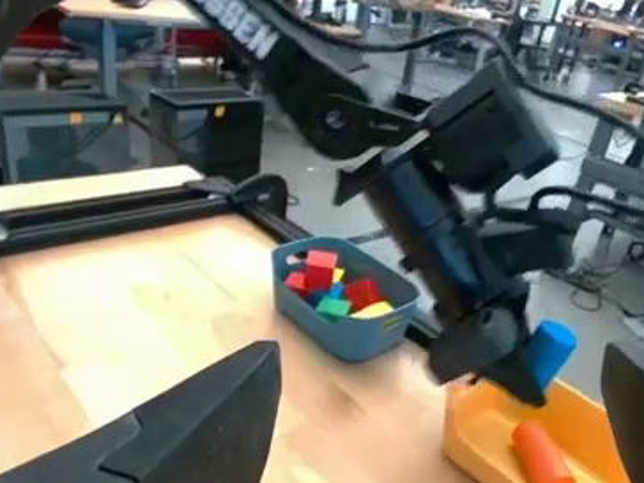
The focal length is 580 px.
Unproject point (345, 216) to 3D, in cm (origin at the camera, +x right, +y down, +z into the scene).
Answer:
(12.4, -11.8, 281.4)

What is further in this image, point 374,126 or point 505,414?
point 505,414

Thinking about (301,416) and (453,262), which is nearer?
(453,262)

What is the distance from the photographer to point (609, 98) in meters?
2.391

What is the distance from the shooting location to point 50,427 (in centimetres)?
44.9

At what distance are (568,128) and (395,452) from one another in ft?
15.999

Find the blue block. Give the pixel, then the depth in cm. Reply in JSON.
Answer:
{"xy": [551, 354], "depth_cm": 40.0}

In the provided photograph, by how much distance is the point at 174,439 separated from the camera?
2.71 inches

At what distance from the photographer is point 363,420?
1.600 ft

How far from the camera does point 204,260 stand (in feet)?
2.282

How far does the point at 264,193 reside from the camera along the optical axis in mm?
839

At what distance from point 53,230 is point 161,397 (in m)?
0.664

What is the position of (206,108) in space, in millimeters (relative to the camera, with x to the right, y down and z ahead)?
(-468, -545, 2468)

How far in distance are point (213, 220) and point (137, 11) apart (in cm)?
264.6

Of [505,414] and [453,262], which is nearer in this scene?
[453,262]

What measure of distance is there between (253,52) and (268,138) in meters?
3.424

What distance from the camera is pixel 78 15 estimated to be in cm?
294.7

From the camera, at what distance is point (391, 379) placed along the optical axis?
1.770 ft
